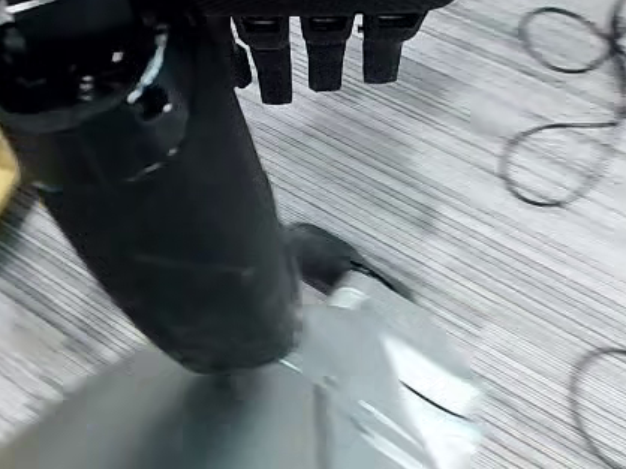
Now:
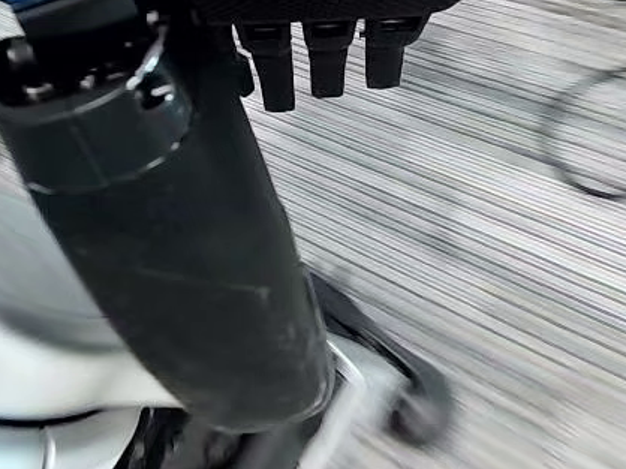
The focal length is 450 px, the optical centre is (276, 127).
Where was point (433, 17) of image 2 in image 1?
[441, 64]
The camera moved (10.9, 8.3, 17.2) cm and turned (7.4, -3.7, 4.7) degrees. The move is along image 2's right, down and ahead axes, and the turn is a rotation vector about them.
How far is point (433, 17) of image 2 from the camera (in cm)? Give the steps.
Same point in image 1: (441, 64)
Lens distortion: small
Without the rotation = (441, 64) rotated by (-7.4, 3.7, -4.7) degrees = (469, 107)
Shift in y = 107 - 17 = 90 px
Pixels from centre = 107 - 127 = -20 px
Depth = (focal length · move down - pixels from centre · move ahead) / shift = (450 · 8.3 - (-20) · 17.2) / 90 = (3735 - (-344)) / 90 = 4079 / 90 = 45.3 cm
